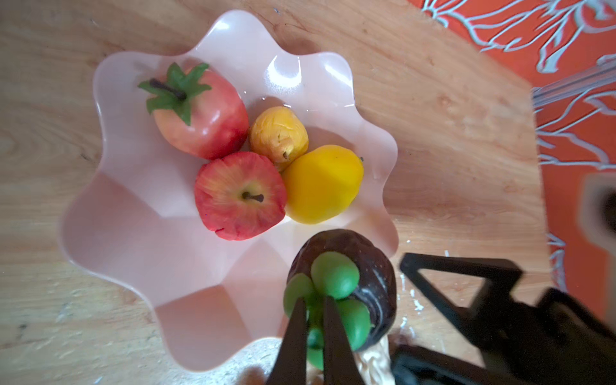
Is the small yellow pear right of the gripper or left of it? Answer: left
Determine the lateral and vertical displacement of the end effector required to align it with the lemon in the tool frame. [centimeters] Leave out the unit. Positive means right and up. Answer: 0.9, 0.7
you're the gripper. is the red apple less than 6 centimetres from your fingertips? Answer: No.
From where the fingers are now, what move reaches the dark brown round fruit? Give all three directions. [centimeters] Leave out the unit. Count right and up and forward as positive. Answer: 2.9, 0.7, 1.6
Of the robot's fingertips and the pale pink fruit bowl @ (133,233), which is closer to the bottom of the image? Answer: The robot's fingertips.
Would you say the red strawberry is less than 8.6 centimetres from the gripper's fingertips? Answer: No.
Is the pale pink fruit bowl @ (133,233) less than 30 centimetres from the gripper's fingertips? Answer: Yes.
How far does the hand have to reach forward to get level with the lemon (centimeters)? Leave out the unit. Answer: 10.5
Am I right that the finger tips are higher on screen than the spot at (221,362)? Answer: Yes.
